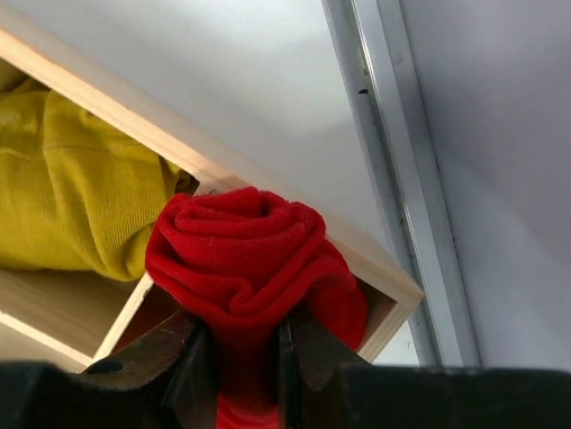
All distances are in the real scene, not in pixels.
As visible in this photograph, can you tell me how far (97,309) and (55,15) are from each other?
0.116 metres

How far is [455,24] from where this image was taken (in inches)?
6.66

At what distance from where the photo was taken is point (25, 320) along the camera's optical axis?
0.152 meters

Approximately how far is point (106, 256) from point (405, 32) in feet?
0.514

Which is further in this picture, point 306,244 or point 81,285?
point 81,285

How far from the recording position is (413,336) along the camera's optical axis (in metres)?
0.208

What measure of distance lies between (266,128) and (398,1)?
8.3 centimetres

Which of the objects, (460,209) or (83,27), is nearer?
(83,27)

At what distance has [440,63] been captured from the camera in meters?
0.185

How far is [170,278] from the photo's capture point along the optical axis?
0.360 ft

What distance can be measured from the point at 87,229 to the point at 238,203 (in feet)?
0.216

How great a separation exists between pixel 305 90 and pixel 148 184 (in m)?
0.072

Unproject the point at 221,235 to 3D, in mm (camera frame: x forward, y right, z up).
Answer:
(111, -16, -5)

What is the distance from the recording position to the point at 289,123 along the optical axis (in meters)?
0.182

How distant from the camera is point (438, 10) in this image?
6.90 inches

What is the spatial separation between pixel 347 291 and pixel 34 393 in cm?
10.9

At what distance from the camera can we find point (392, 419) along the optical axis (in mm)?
31

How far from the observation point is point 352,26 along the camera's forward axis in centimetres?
18.2

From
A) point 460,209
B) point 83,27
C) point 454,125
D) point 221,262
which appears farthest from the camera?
point 460,209

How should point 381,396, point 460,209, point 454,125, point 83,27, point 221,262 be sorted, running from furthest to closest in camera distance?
point 460,209 → point 454,125 → point 83,27 → point 221,262 → point 381,396

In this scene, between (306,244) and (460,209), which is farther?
(460,209)

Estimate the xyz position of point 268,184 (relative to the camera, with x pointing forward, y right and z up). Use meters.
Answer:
(0.157, -0.006, 0.011)

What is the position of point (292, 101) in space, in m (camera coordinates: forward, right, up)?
(0.180, 0.003, 0.045)
